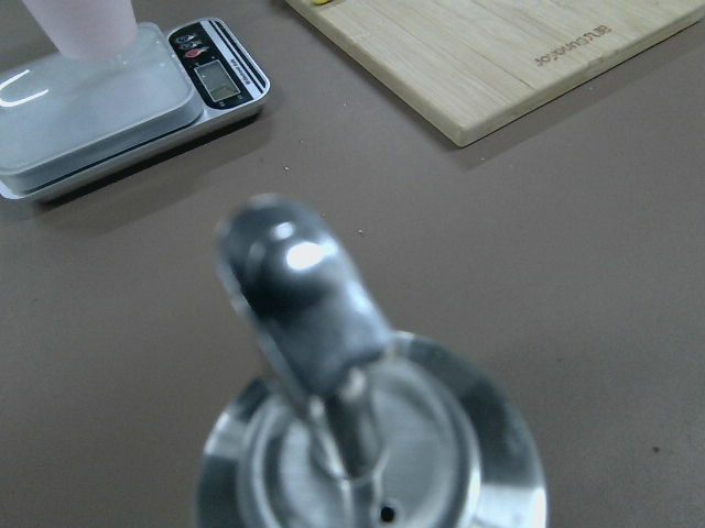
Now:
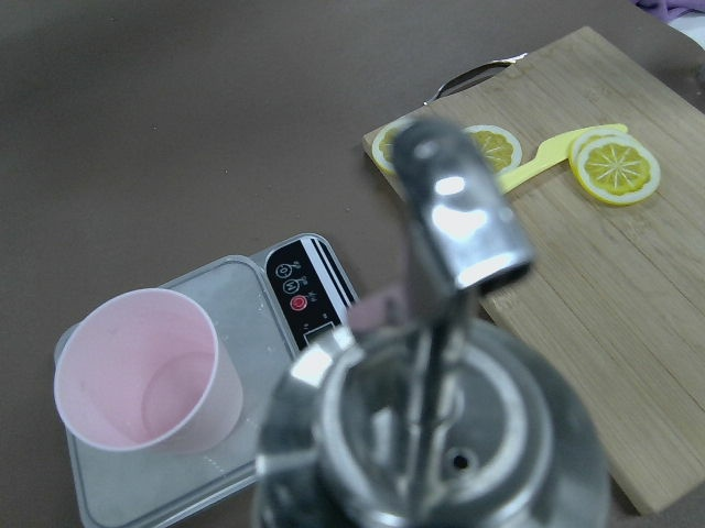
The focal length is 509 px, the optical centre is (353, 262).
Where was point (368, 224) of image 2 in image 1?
[261, 22]
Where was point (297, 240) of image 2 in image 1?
[197, 22]
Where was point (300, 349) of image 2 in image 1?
[190, 76]
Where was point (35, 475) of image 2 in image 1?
out of view
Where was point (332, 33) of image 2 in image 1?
out of view
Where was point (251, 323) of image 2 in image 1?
[149, 54]
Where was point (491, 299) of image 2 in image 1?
[349, 37]
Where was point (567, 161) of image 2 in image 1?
out of view
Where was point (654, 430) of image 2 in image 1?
[468, 87]
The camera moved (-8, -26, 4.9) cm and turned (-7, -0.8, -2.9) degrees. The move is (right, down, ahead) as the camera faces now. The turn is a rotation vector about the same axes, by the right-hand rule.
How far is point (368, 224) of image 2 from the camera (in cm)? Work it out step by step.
Same point in image 1: (261, 22)
Lens distortion: small
Without the rotation = (261, 22) rotated by (7, 0.8, 2.9) degrees = (277, -63)
Disparity in y = -63 - 224 = -287 px
Pixels from centre = -63 - 262 = -325 px
Depth = (focal length · move down - pixels from centre · move ahead) / disparity = (509 · (-26) - (-325) · 4.9) / (-287) = (-13234 - (-1592.5)) / (-287) = -11641.5 / (-287) = 40.6 cm
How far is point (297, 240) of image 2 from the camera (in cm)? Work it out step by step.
Same point in image 1: (197, 22)
Lens distortion: small
Without the rotation = (197, 22) rotated by (7, 0.8, 2.9) degrees = (209, -66)
Disparity in y = -66 - 240 = -306 px
Pixels from centre = -66 - 262 = -328 px
Depth = (focal length · move down - pixels from centre · move ahead) / disparity = (509 · (-26) - (-328) · 4.9) / (-306) = (-13234 - (-1607.2)) / (-306) = -11626.8 / (-306) = 38.0 cm
